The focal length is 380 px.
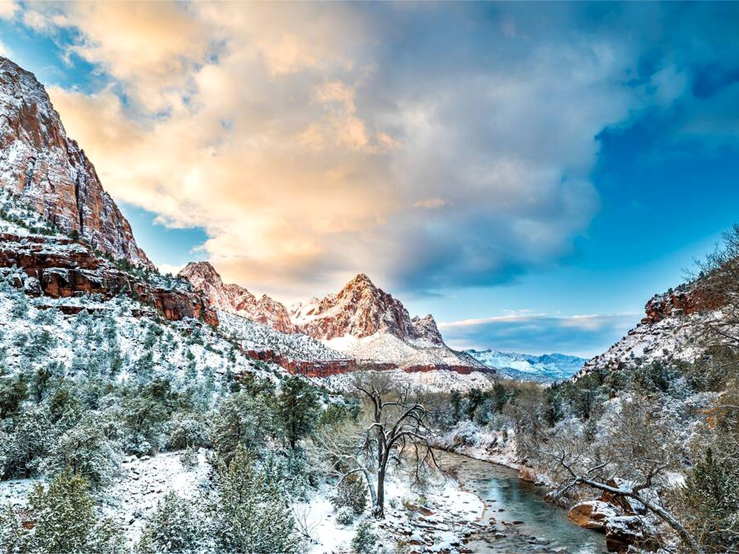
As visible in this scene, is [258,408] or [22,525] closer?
[22,525]

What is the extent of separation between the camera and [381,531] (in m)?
17.0

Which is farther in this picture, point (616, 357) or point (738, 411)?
point (616, 357)

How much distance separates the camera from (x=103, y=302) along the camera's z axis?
53.5 meters

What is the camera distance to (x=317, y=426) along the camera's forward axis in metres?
26.2

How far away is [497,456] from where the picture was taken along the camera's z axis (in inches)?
1835

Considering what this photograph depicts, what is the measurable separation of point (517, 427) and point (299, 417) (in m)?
33.4

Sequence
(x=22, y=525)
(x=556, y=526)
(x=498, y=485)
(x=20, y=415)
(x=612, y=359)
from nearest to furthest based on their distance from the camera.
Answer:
(x=22, y=525) → (x=20, y=415) → (x=556, y=526) → (x=498, y=485) → (x=612, y=359)

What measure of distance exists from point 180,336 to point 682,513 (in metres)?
58.2

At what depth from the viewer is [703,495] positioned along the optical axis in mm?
12188

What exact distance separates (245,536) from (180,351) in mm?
44479

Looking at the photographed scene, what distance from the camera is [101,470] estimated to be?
1388 centimetres

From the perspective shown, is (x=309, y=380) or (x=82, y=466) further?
(x=309, y=380)

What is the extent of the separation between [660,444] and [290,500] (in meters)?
23.3

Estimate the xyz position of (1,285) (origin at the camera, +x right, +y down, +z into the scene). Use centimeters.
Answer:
(-4609, 107, 4484)

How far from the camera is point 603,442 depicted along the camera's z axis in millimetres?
31393

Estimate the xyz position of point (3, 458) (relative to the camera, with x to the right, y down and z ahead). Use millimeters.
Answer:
(-13311, 6592, 13011)

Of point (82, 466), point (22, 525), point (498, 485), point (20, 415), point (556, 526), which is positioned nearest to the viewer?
point (22, 525)

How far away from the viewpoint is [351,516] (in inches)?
684

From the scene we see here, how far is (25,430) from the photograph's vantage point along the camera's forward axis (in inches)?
566

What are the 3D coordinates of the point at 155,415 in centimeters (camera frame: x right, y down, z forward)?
(-1270, 823, 2163)

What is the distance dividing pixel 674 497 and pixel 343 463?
15984 millimetres

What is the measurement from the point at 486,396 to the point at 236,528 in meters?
62.0
